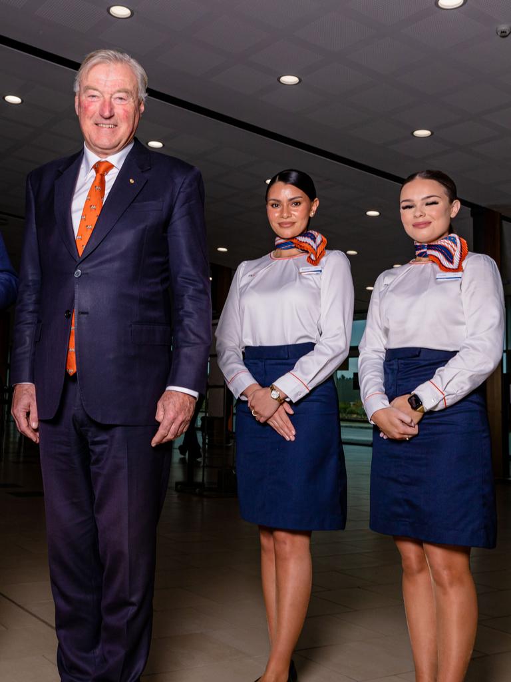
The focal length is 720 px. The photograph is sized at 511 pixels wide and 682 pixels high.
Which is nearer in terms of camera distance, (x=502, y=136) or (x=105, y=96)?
(x=105, y=96)

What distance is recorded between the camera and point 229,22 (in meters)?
5.01

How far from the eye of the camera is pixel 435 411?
2.01 meters

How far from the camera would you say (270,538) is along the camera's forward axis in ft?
7.76

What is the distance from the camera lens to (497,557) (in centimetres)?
462

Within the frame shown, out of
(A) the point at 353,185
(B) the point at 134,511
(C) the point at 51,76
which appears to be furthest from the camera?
(A) the point at 353,185

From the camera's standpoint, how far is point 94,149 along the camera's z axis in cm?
192

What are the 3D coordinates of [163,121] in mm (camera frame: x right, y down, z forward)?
(-898, -2137, 7000)

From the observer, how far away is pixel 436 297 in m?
2.05

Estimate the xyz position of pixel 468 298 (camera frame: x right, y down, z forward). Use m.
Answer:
(0.60, -0.12, 2.03)

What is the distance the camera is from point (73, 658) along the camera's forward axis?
185 cm

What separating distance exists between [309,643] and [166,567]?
1.47 m

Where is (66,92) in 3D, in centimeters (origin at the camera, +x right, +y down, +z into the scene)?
(-168, -221, 640)

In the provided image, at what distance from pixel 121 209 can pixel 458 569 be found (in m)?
1.33

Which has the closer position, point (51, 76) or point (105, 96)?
point (105, 96)

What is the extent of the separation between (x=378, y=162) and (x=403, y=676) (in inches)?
249

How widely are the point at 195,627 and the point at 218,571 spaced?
110 cm

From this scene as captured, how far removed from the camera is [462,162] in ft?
25.4

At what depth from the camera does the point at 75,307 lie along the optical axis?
5.90 feet

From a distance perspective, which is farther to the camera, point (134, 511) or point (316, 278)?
point (316, 278)

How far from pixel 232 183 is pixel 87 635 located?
7.49 meters

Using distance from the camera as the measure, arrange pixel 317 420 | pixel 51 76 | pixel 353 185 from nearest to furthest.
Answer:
1. pixel 317 420
2. pixel 51 76
3. pixel 353 185

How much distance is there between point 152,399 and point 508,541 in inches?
167
